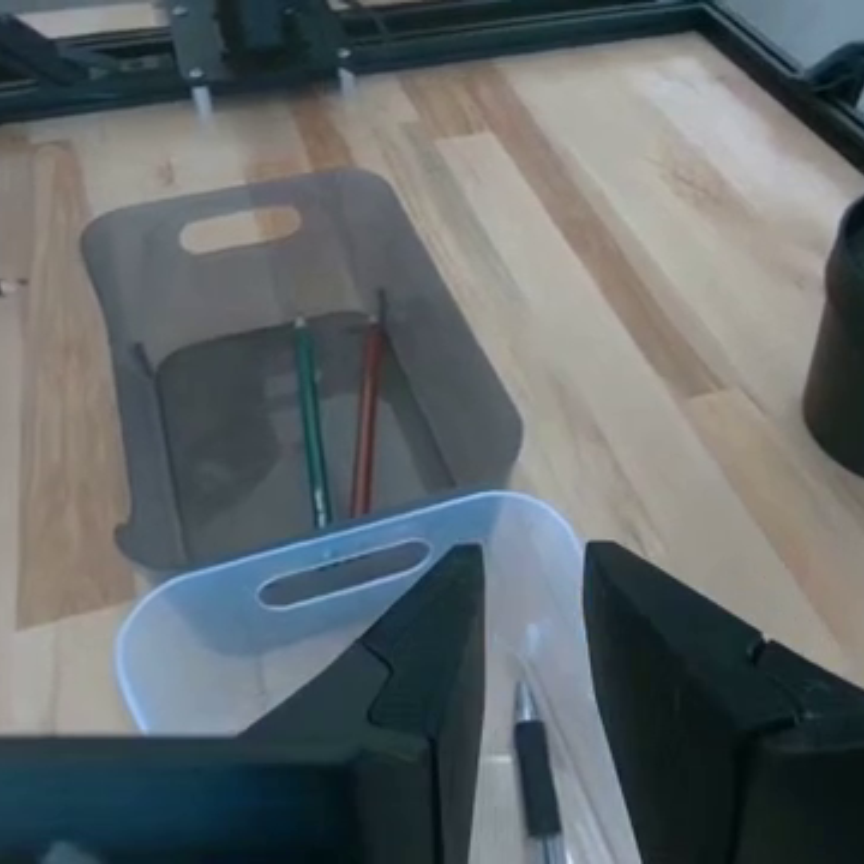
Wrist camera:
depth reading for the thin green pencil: 0.414 meters.
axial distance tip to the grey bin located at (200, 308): 0.296 meters.
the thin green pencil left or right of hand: Left.
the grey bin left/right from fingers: Left by 0.143 meters.
